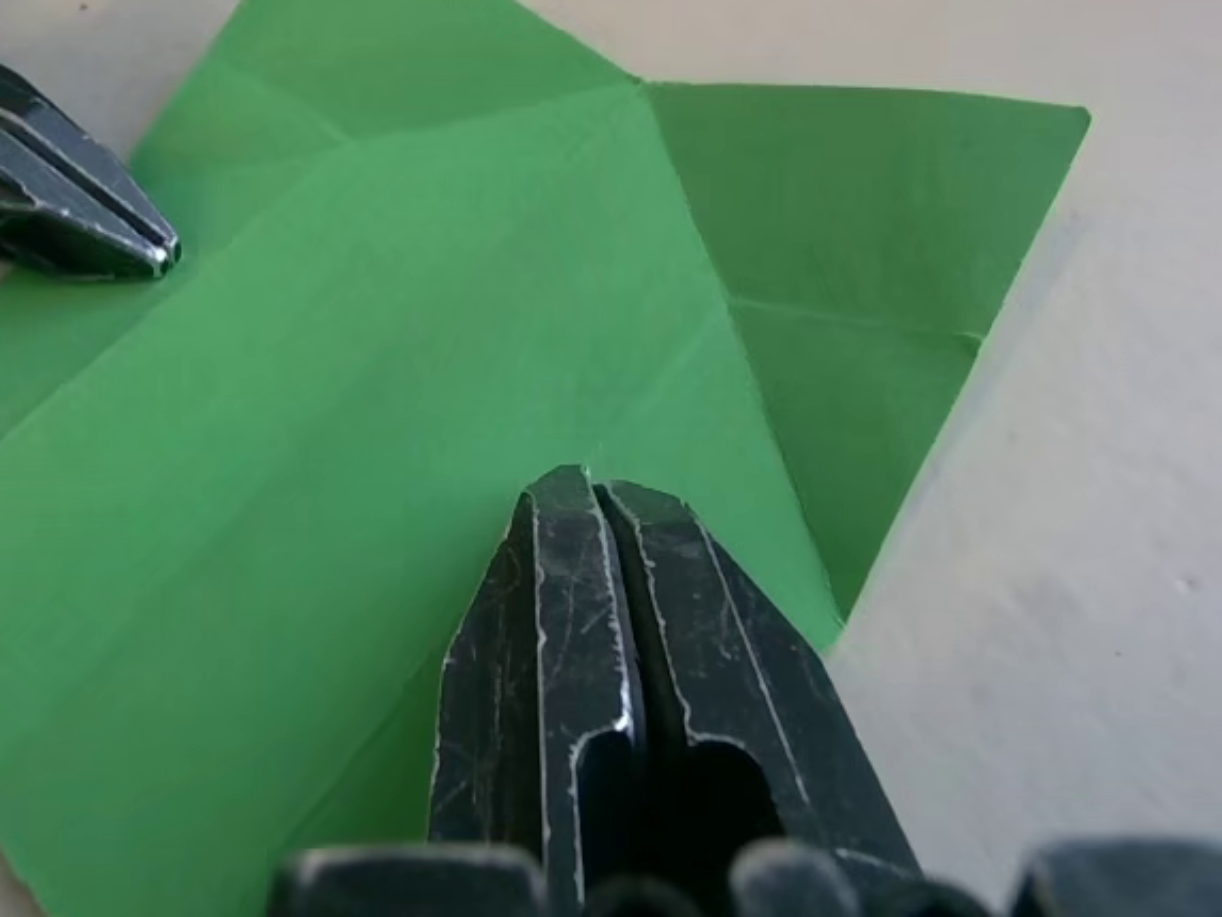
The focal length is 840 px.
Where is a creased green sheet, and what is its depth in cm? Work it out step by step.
Position in the image: (182, 521)
Opposite edges: (15, 864), (747, 88)
Apparent size = √((747 − 15)² + (864 − 88)²) = 1067 px
Real size ≈ 14.4 cm
Depth = focal length × real size / apparent size = 840 × 14.4 / 1067 = 11.3 cm
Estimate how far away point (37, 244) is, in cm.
12.9
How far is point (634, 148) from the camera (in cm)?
13.4
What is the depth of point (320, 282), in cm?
13.0
